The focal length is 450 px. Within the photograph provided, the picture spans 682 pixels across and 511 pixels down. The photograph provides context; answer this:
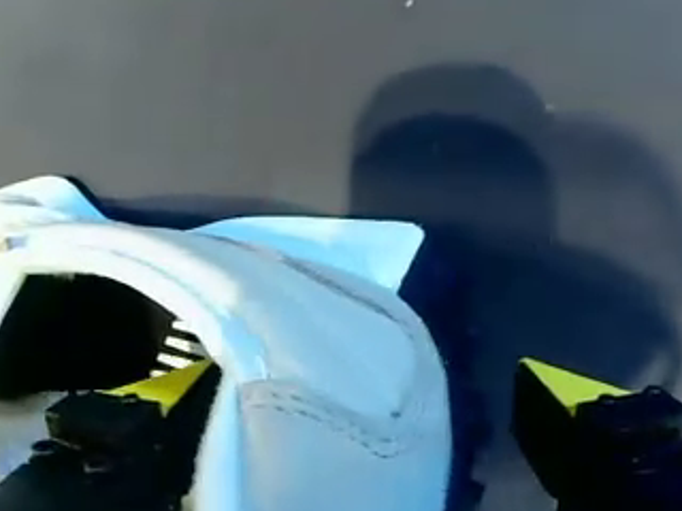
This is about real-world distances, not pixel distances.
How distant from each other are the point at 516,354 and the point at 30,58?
26.4 centimetres

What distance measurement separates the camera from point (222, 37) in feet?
0.514

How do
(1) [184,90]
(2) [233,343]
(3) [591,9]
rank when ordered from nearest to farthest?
(2) [233,343]
(3) [591,9]
(1) [184,90]

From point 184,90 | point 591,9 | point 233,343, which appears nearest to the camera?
point 233,343

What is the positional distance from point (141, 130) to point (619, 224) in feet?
0.609

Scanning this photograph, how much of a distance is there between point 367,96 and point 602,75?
0.086m

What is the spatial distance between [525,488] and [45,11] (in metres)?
0.317

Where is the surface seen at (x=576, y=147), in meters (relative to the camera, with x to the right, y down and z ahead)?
(0.080, -0.035, 0.136)

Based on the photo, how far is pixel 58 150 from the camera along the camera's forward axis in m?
0.177

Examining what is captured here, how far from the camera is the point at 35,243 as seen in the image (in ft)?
0.258

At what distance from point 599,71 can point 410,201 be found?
0.084 metres

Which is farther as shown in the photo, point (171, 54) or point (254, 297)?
point (171, 54)

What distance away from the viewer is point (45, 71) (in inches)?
6.97

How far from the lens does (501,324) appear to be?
0.481 feet

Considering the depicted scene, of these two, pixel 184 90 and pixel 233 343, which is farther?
pixel 184 90

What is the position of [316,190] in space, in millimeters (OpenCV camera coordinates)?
(-9, -22, 155)

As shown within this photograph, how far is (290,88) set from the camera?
15.3 cm

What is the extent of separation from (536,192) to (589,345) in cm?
5.9

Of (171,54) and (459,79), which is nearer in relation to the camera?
(459,79)

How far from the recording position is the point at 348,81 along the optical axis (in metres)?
0.149

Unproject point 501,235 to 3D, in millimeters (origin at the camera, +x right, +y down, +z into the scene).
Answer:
(53, -6, 144)

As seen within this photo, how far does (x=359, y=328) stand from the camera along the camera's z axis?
8.0cm

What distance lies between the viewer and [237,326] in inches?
2.70
